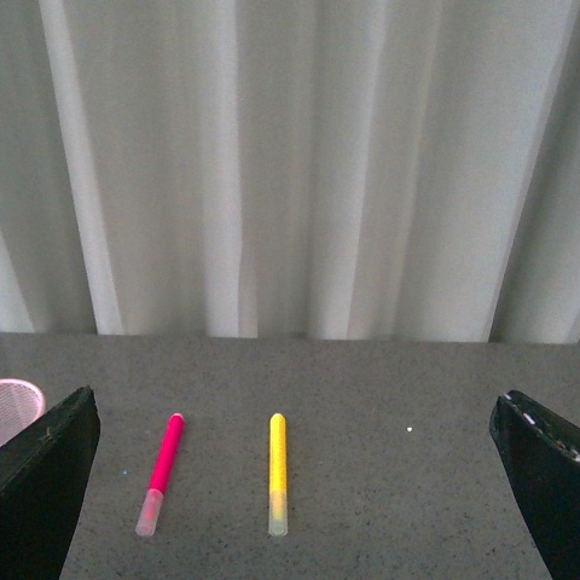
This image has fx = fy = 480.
To land the fingertips on the pink pen, translate the gripper 9 cm left, 29 cm down and 22 cm forward.
